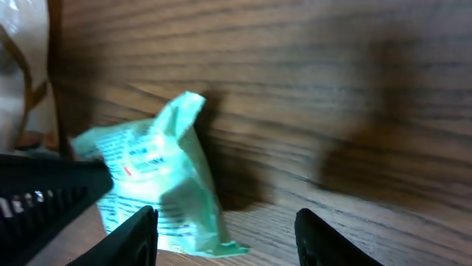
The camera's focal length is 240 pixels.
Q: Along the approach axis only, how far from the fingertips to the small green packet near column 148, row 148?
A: about 2.6 centimetres
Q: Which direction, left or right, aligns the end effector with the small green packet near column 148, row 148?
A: left
